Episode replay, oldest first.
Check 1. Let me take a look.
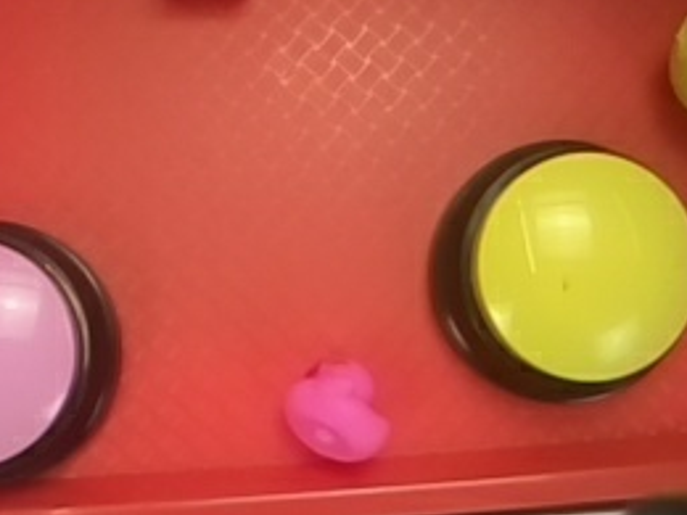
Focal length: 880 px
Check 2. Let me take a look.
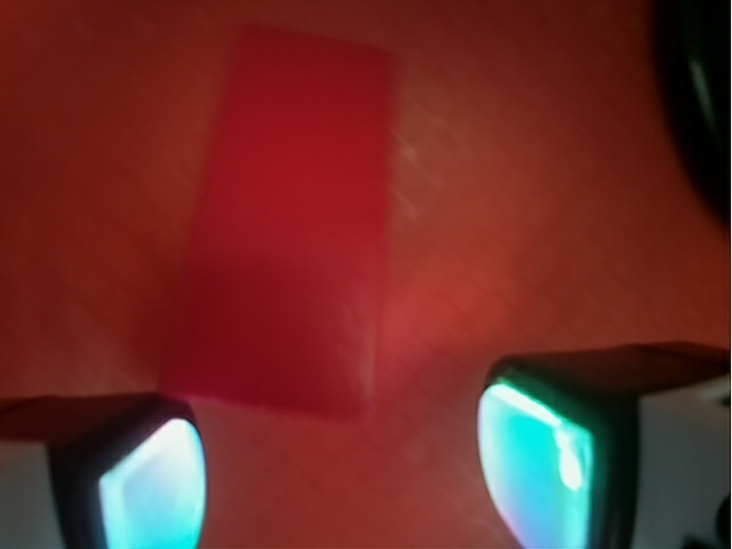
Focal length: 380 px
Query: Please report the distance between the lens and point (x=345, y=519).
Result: Its depth is about 9 centimetres.
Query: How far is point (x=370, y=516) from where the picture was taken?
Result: 9 centimetres.
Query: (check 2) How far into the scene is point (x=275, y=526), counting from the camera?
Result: Approximately 9 centimetres.
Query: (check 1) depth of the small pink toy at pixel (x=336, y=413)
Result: It's roughly 27 centimetres from the lens.
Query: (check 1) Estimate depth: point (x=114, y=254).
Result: 29 centimetres, roughly.
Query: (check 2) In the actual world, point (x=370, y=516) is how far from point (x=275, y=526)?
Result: Approximately 2 centimetres.
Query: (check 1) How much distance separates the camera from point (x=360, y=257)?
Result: 29 centimetres or so.
